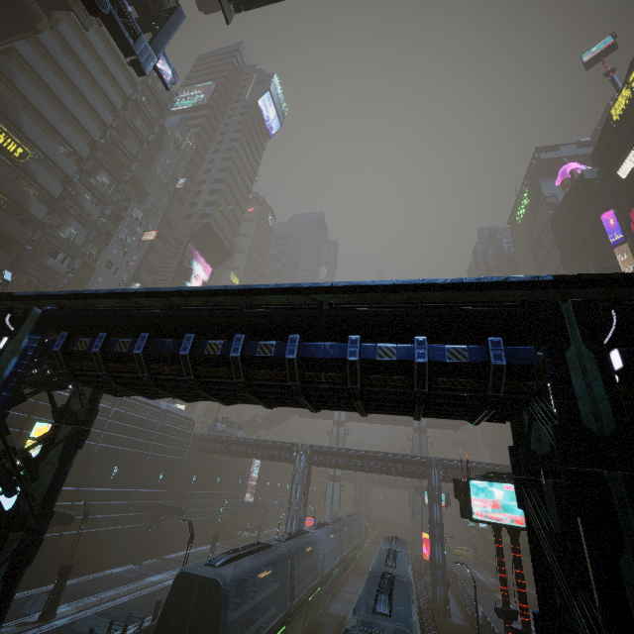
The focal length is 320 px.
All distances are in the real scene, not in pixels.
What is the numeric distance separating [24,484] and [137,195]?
48.0 metres

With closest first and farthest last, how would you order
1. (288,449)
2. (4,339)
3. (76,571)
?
(4,339)
(76,571)
(288,449)

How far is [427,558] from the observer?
1667 inches

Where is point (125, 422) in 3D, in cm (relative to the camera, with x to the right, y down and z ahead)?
(-1689, 930, 2794)

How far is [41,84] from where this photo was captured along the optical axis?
30.5m

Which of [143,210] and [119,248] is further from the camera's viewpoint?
[143,210]

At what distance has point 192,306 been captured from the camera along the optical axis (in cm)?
846

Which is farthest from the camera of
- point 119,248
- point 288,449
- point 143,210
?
point 143,210

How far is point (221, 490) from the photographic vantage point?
142 feet

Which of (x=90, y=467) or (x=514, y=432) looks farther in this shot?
(x=90, y=467)

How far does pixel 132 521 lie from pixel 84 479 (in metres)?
7.20

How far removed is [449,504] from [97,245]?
51763 mm

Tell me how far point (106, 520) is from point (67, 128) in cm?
3765

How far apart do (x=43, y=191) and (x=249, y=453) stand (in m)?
33.9

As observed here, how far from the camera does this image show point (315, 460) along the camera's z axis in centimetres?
3384

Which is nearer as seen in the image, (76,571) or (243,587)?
(243,587)

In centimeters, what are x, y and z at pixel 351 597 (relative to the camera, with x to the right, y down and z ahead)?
(339, 2787, 3145)

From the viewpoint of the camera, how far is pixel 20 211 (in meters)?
28.8

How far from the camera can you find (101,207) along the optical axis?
130 ft

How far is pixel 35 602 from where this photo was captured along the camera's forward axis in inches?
755

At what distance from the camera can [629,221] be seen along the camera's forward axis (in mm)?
36094

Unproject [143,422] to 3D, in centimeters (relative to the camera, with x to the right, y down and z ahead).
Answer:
(-1632, 991, 2977)

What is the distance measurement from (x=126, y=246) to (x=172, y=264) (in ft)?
25.9
